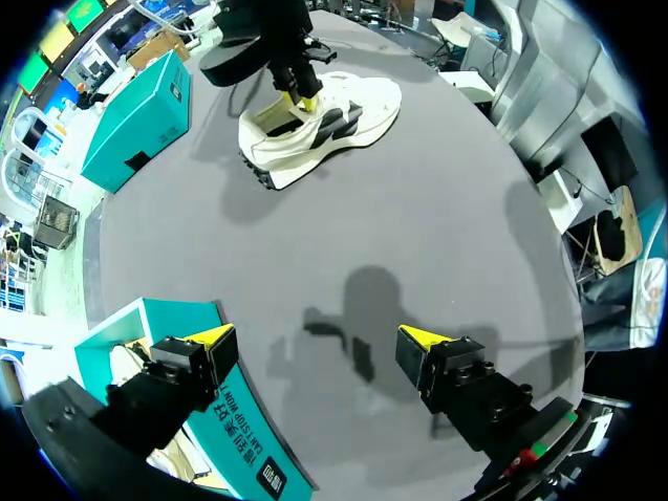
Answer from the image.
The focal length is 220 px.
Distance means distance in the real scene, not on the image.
Prompt: Say how far the spot at [330, 321] is from the spot at [305, 198]. Tell me briefly.
Response: The distance is about 0.174 m.

Prompt: I want to know how far the spot at [330, 321] is from the camera. Tell me briefly.
Response: Maybe 0.274 m.

Prompt: What depth would a depth sensor at the camera report for the spot at [454, 230]? Tell me briefly.
Response: It's about 0.288 m away.

Prompt: Please report the distance between the lens and the spot at [315, 287]. Tell me briefly.
Response: 0.285 m.

Prompt: Measure the straight-line distance from the spot at [454, 230] to the spot at [375, 67]. Tell me briefly.
Response: It's about 0.414 m.

Prompt: Depth estimate for the spot at [305, 198], please. Tell me briefly.
Response: I'd estimate 0.313 m.

Prompt: Distance of the spot at [159, 291] from the lens? Tell me briefly.
Response: The depth is 0.296 m.

